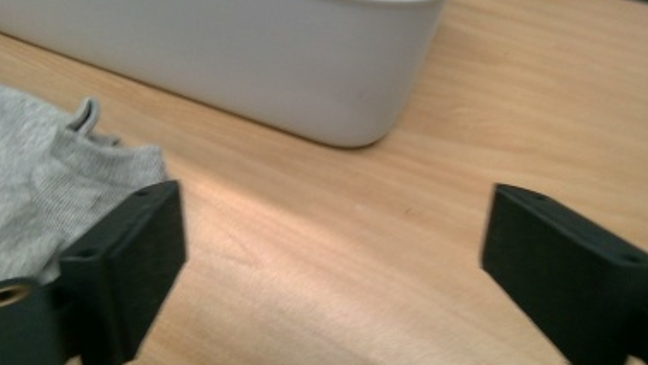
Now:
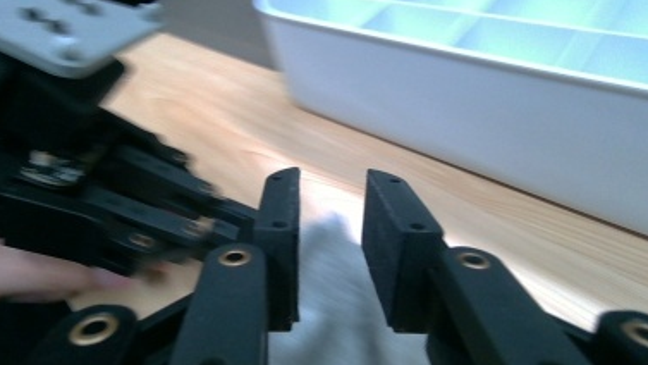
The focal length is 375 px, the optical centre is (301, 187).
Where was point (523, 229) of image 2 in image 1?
[179, 128]
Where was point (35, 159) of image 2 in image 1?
out of view
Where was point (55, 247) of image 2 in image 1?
out of view
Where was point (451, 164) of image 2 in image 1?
[134, 79]
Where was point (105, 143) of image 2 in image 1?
out of view
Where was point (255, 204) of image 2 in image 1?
out of view
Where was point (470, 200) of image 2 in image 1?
[139, 107]
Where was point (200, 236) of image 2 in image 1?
out of view
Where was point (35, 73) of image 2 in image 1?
moved
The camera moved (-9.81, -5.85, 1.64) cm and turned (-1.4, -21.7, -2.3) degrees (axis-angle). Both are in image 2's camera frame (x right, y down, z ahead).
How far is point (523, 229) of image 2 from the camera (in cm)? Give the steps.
Same point in image 1: (179, 128)
Lens distortion: small
Without the rotation = (179, 128) rotated by (1.4, 21.7, 2.3) degrees = (327, 120)
Disparity in x = 327 - 523 = -196 px
Pixels from centre = 327 - 301 = 26 px
Depth = (focal length × move right - pixels from centre × move ahead) / disparity = (375 × (-9.81) - 26 × 1.64) / (-196) = (-3678.75 - 42.64) / (-196) = -3721.39 / (-196) = 19.0 cm
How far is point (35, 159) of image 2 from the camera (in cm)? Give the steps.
Same point in image 1: out of view, so can't triangulate
Depth by eye ≈ 14.1 cm
